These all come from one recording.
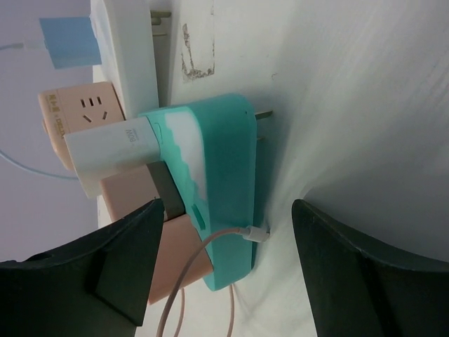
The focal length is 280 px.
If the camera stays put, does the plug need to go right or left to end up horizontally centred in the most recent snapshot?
Right
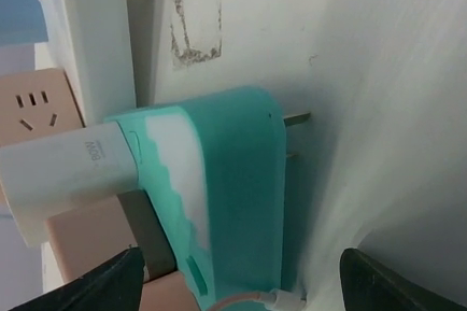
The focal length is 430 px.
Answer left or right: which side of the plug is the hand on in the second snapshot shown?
Right
